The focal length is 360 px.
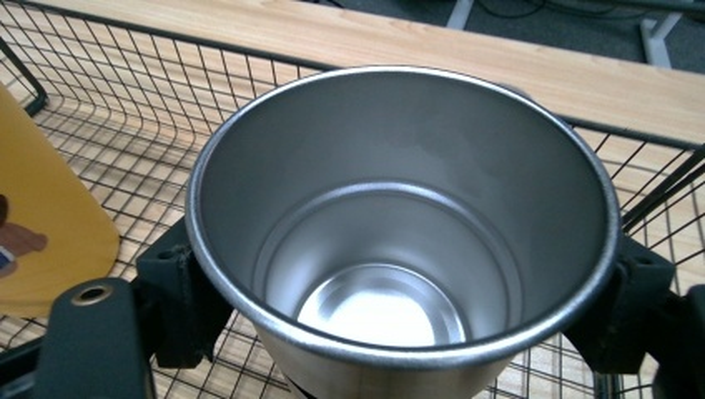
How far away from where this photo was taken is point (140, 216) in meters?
0.198

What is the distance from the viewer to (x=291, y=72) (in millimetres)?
272

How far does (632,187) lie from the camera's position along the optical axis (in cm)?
21.3

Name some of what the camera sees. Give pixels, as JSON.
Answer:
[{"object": "steel cup", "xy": [403, 225]}]

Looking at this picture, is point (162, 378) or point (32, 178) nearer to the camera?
point (32, 178)

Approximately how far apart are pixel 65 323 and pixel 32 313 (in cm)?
14.5

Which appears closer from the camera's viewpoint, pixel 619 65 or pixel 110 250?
pixel 110 250

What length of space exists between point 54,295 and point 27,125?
0.073m

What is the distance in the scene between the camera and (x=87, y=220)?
0.159 meters

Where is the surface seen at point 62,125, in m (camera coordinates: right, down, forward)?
(-0.192, -0.049, 0.238)

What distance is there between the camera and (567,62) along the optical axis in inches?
11.08

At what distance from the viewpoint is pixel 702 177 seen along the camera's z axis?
8.54 inches

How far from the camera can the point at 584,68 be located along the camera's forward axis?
0.906 ft

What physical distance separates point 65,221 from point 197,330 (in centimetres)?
11.6

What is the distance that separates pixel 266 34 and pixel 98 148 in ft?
0.515

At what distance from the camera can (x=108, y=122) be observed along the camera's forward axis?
0.790 ft

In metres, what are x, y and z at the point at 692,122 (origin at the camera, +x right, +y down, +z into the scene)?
(0.231, -0.052, 0.244)

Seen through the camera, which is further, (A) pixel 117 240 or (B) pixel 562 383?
(A) pixel 117 240
